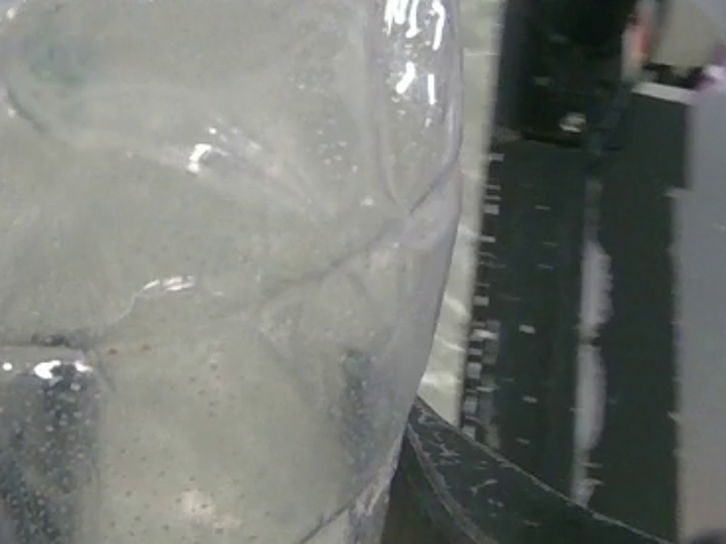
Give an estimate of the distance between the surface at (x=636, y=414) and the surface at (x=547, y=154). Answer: Best guess: 0.169 m.
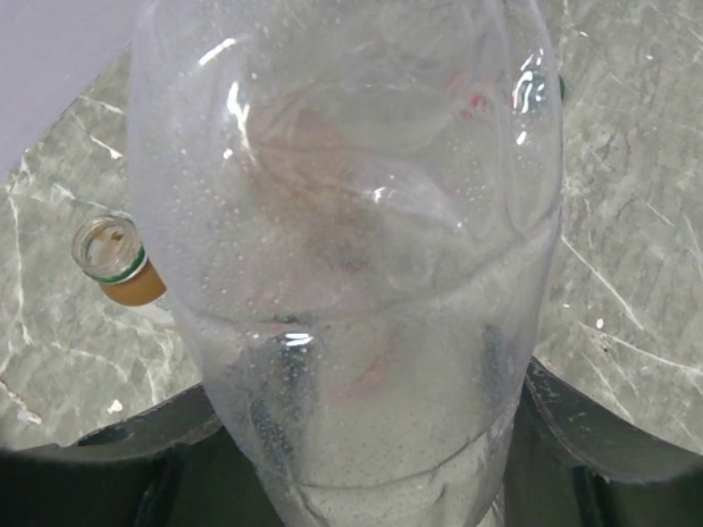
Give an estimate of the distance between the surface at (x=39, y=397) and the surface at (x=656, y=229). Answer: Best guess: 0.537 m.
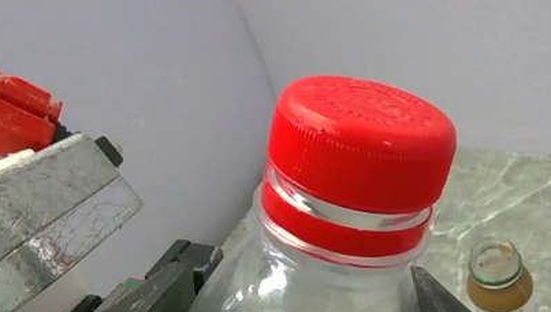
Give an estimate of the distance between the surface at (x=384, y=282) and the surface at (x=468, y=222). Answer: Best guess: 0.635 m.
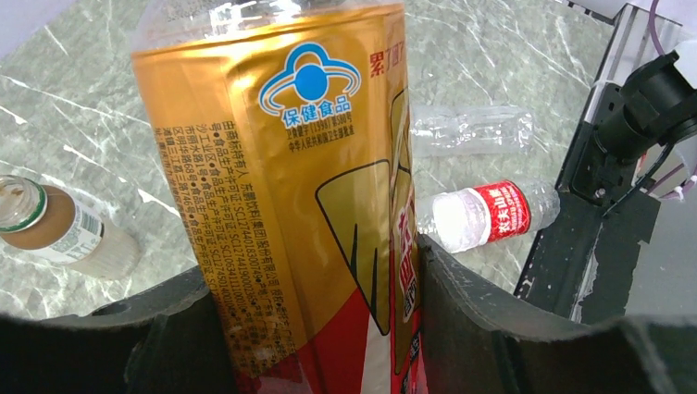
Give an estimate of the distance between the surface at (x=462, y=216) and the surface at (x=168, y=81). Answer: Best guess: 0.383 m.
